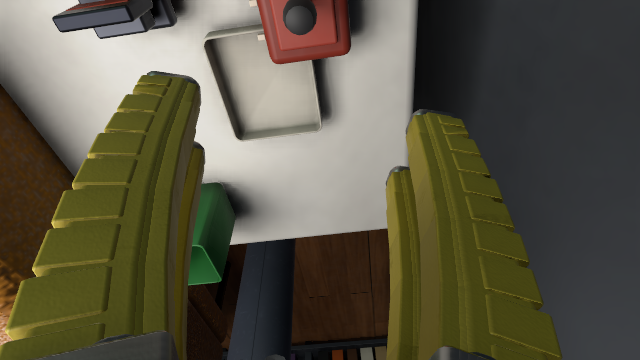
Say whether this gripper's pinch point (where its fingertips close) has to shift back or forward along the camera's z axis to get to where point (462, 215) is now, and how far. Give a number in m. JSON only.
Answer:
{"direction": "back", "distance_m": 0.054}

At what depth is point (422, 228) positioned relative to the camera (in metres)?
0.101

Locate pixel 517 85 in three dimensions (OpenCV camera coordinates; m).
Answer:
(0.270, -0.129, 0.464)

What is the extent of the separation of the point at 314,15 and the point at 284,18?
24 mm

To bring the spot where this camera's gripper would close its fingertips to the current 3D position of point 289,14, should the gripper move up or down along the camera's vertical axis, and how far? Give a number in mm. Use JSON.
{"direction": "up", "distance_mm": 113}

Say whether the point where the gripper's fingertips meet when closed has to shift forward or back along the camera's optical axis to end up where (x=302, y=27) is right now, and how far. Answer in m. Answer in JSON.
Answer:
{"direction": "forward", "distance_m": 0.122}

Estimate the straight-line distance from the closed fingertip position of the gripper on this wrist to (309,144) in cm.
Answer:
36.0

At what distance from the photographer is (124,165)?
85 millimetres

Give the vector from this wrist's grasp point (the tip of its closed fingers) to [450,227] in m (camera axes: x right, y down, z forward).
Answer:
(0.041, 0.028, -0.056)

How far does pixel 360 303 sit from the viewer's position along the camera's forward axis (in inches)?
86.06

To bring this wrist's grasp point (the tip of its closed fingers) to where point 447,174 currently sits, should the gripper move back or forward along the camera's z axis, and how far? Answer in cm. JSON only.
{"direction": "back", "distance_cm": 4.0}

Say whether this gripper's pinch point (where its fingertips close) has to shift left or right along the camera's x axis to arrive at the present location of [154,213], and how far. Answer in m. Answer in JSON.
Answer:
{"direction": "left", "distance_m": 0.030}

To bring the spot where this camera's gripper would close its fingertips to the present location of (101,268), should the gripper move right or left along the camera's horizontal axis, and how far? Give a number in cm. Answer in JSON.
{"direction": "left", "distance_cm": 3.4}

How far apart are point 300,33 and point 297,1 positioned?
2.3cm

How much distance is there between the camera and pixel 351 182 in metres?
0.555

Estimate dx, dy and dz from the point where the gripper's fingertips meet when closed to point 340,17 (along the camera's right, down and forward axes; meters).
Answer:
(0.028, -0.147, 0.193)

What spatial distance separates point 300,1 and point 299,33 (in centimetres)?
2.3

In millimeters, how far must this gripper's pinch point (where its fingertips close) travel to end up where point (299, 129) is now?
322

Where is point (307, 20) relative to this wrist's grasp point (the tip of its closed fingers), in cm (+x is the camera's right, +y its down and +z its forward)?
(-0.3, -10.9, 12.0)

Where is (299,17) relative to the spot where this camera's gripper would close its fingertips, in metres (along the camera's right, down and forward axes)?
(-0.009, -0.110, 0.117)
